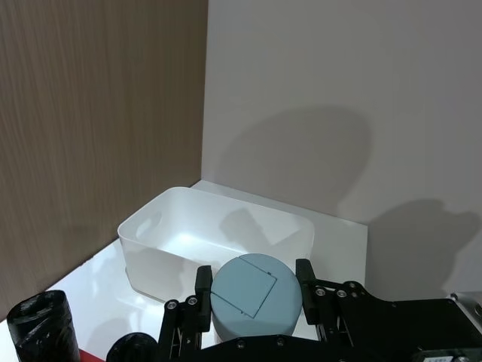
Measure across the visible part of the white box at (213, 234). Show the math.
True span: about 29.2 cm
Edge pixels: (125, 258), (291, 213)
Apparent span = sqrt((291 - 125)^2 + (258 - 213)^2) = 172 px
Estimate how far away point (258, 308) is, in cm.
15.7
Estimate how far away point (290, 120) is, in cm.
73.7
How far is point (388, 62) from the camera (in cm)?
61.1
